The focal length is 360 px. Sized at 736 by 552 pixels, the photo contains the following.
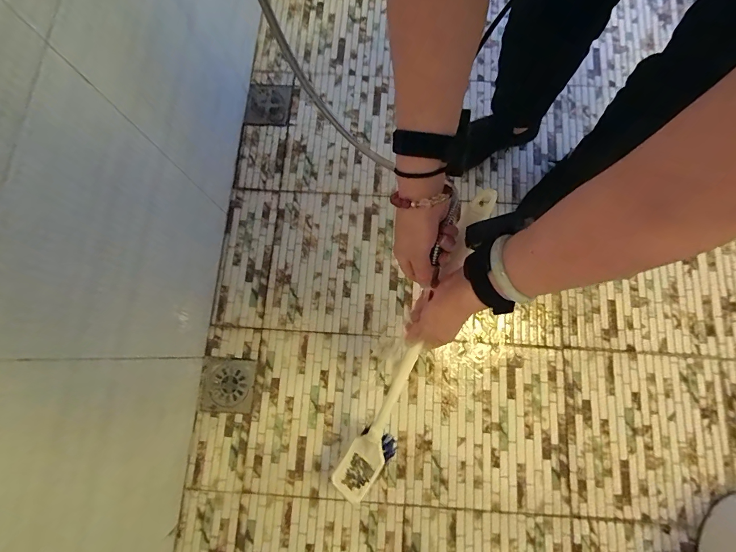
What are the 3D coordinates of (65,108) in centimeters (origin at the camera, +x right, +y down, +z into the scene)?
(-31.7, -17.5, 38.2)

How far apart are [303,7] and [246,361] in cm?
85.7

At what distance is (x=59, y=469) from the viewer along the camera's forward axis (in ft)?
1.329

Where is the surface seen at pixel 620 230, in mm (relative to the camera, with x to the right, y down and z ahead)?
(176, -31, 254)

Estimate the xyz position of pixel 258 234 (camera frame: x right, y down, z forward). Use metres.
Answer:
(-0.235, -0.090, 0.782)

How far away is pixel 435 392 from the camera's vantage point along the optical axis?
709 mm

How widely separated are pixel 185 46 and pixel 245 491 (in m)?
0.777

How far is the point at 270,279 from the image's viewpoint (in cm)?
76.1

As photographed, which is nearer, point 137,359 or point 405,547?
point 137,359

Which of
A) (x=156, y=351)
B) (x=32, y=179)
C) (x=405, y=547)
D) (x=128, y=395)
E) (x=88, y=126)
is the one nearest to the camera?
(x=32, y=179)

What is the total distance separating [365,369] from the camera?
722 millimetres

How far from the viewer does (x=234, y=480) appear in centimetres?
68.5

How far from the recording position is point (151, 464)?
569 mm

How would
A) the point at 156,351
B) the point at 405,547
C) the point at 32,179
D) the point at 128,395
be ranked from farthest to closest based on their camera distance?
the point at 405,547 → the point at 156,351 → the point at 128,395 → the point at 32,179

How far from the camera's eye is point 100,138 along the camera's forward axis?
0.419m

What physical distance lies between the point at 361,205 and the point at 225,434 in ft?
1.750

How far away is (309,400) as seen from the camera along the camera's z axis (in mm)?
713

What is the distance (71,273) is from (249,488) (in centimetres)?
50.5

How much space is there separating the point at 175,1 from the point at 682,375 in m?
1.097

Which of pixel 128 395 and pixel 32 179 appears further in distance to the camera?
pixel 128 395

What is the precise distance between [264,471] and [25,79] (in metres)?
0.663

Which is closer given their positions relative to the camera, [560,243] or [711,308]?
[560,243]

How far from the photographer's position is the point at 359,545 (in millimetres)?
659
